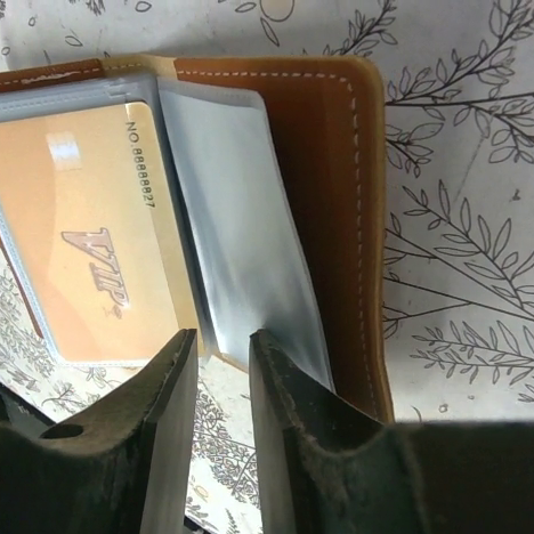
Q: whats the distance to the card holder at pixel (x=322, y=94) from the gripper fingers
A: 78 mm.
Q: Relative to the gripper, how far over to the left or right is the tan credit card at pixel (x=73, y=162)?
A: My estimate is 42 mm left.
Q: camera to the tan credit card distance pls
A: About 140 mm.
